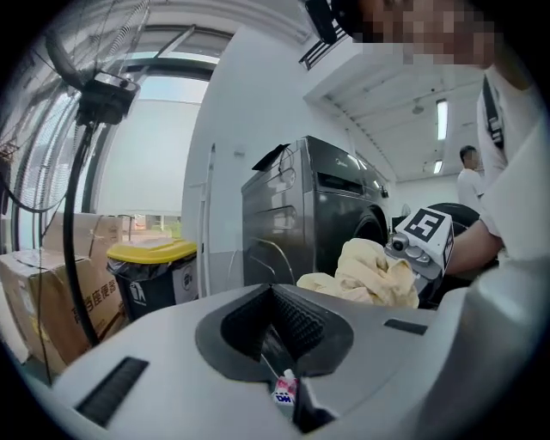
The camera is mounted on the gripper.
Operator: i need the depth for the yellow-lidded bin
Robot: 32.9 centimetres
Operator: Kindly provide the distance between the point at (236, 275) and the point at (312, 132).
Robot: 166.2 centimetres
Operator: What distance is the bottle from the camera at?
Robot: Not found
